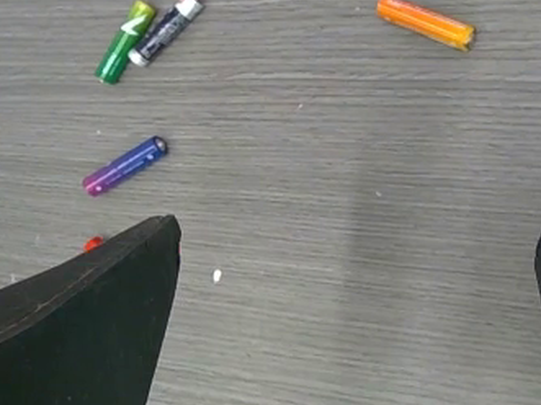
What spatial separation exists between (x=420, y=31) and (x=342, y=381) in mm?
146

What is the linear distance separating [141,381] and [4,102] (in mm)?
259

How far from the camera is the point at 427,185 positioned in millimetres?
254

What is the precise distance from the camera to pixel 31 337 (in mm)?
92

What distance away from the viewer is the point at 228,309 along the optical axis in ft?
0.946

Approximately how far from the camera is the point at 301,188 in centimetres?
27.7

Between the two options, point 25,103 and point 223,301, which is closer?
point 223,301

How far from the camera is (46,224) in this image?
1.096 ft

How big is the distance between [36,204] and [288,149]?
0.137 metres

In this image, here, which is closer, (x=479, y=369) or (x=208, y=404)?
(x=479, y=369)

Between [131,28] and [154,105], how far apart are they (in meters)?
0.038

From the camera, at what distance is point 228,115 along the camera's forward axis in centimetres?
29.5

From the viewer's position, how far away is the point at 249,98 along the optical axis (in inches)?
11.47

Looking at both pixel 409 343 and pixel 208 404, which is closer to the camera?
pixel 409 343

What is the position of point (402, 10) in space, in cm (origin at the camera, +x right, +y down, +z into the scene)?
(5.4, -7.9, 25.4)

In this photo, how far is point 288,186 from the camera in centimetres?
28.0

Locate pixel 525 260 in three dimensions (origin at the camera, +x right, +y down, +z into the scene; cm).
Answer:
(9.7, 2.3, 23.6)

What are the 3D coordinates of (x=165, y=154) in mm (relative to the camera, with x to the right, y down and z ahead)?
(-48, -23, 307)

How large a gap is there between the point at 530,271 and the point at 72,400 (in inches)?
7.19

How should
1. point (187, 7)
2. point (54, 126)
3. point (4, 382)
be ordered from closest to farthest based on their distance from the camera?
point (4, 382) → point (187, 7) → point (54, 126)

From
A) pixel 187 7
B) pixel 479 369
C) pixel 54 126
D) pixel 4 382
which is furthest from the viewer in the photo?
pixel 54 126

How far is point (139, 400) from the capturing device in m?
0.134

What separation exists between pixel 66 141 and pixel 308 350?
0.160 m
